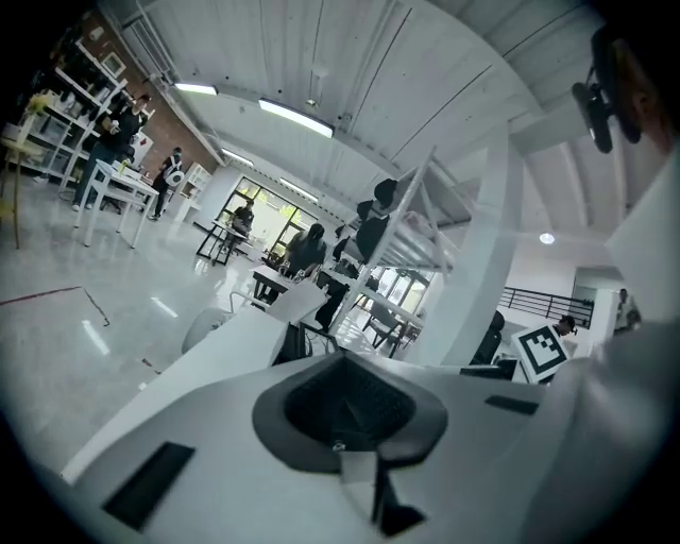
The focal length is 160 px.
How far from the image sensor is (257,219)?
4.001 meters

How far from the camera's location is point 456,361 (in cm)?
59.5

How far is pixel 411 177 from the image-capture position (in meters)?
0.903

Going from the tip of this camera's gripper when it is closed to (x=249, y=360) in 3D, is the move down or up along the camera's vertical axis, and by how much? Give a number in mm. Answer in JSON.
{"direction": "down", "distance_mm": 139}

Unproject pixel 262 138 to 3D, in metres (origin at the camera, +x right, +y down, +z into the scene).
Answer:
(-1.704, -2.993, 2.771)

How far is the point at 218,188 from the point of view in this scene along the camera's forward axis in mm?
3830

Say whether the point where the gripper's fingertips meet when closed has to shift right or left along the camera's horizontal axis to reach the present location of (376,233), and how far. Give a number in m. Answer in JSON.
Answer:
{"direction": "right", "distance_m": 0.171}

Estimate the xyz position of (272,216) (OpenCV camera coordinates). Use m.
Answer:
(-1.809, -1.516, 4.047)

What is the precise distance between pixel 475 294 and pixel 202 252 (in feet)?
12.882

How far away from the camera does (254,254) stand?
13.541ft

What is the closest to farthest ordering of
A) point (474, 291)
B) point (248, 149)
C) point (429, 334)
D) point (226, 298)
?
1. point (474, 291)
2. point (429, 334)
3. point (226, 298)
4. point (248, 149)

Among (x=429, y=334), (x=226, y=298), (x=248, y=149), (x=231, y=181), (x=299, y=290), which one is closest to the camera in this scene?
(x=429, y=334)

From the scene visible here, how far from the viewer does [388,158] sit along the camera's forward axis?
2.039 meters

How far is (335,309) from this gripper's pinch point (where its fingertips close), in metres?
0.644

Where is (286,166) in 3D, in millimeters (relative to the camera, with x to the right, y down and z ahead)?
(-1308, -2629, 3454)

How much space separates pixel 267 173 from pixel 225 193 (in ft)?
4.581

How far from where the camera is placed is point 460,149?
1.259 m

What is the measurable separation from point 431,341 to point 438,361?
10.8cm

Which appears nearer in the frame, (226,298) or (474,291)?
(474,291)

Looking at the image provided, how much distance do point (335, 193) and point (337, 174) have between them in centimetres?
69.8

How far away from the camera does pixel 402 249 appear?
1.142 metres

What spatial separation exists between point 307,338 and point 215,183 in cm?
580.5

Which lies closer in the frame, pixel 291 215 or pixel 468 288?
pixel 468 288

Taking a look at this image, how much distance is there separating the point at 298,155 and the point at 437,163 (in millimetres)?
3299

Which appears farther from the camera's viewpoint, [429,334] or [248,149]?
[248,149]

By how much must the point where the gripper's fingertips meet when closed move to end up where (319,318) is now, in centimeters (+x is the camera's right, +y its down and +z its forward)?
(-10.1, 16.7, 62.7)

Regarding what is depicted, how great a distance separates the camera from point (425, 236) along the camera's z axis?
80.0 cm
